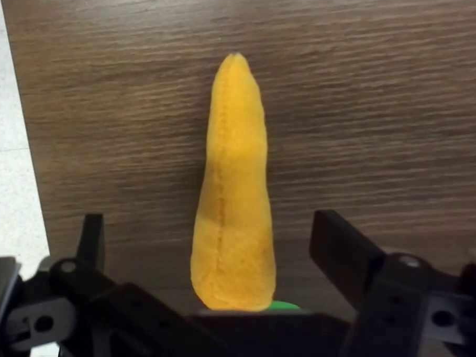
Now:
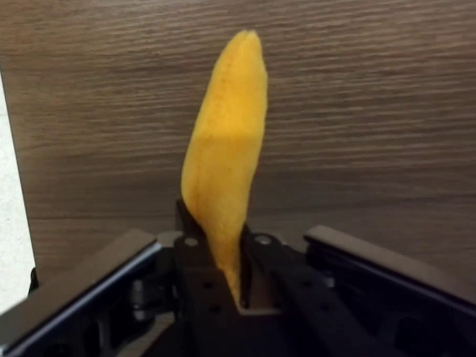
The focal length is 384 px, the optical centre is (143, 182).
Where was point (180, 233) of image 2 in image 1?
on the gripper
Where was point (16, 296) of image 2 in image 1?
hidden
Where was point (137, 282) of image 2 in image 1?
on the gripper
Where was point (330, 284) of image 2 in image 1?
on the gripper
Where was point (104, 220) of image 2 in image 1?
hidden
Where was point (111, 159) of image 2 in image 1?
[148, 223]
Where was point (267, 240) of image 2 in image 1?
on the gripper
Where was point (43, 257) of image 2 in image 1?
hidden
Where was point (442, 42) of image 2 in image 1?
out of view
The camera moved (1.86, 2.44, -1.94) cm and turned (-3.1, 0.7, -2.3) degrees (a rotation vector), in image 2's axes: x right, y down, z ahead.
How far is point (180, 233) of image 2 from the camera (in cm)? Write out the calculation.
Same point in image 1: it moves with the camera, so can't triangulate
Estimated depth ≈ 14.0 cm
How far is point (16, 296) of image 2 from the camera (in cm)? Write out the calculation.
Same point in image 1: hidden, so can't triangulate
Estimated depth ≈ 116.0 cm
